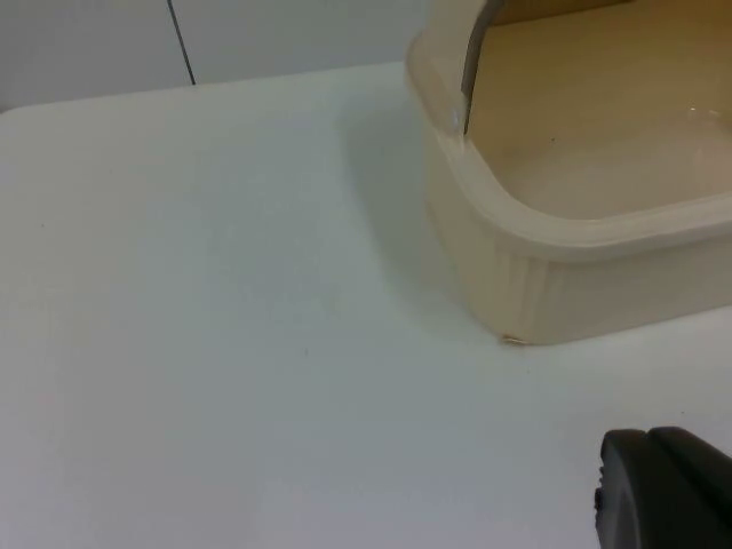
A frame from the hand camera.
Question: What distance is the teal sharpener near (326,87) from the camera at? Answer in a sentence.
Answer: I can't find the teal sharpener in this picture.

Question: How far apart are the spot at (184,432) and the spot at (381,525) in real space, point to point? Answer in a sentence.
Answer: The estimated distance from the spot at (381,525) to the spot at (184,432) is 14.9 cm.

Question: Determine whether the spot at (321,520) is positioned at a distance of less than 20 cm from the camera.
Answer: No

Question: Find the box. Give the pixel, then the depth in cm.
Answer: (571,241), 41.3 cm

